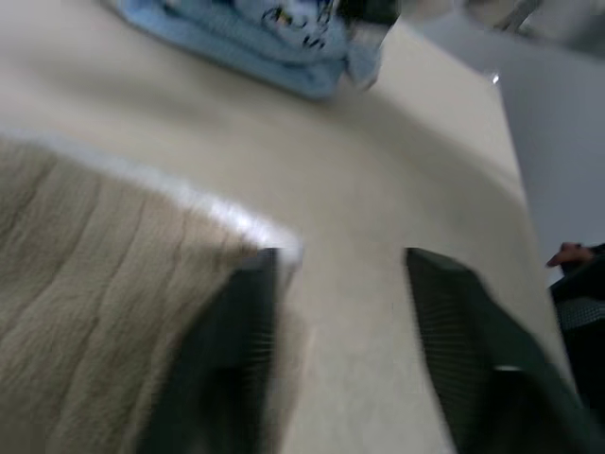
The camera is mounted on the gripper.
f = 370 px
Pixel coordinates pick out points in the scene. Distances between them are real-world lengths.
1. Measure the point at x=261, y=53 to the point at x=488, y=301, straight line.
Estimated: 9 inches.
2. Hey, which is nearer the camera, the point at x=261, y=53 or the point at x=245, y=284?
The point at x=245, y=284 is nearer the lens.
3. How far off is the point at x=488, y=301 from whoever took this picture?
It's 3 inches away.
